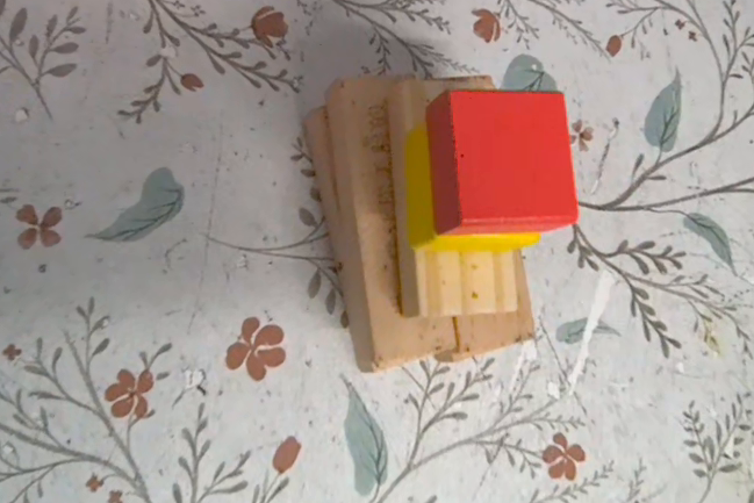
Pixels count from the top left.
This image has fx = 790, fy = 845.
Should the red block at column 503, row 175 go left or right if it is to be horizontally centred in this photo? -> Left
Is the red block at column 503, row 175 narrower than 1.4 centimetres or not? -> No
